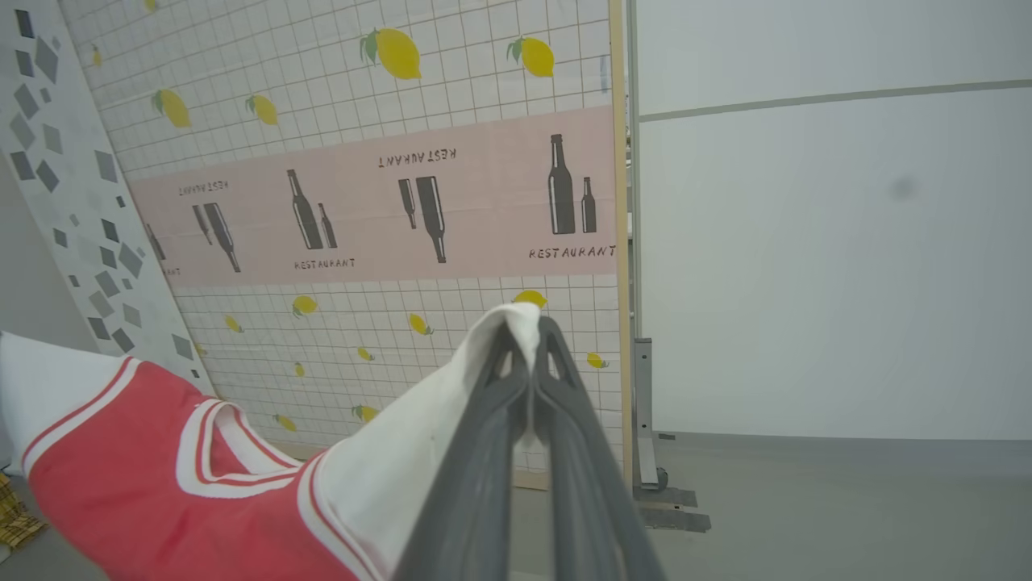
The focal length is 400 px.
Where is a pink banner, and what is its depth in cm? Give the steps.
Pixel: (474, 200)
Edge pixels: (370, 141), (376, 279)
Apparent size = √((376 - 370)² + (279 - 141)²) = 138 px
True size ≈ 30.8 cm
Distance from the camera = focal length · true size / apparent size = 400 · 30.8 / 138 = 89.3 cm
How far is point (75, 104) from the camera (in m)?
0.96
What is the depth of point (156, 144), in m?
0.95
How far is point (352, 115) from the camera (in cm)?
80.9
